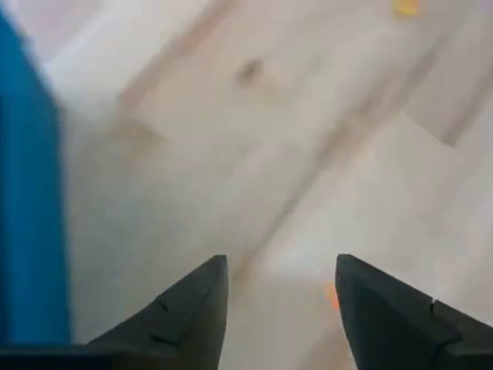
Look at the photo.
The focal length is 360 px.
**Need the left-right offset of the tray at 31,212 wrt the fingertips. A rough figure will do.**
left by 4 in

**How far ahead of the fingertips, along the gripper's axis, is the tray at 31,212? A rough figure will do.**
approx. 2 in

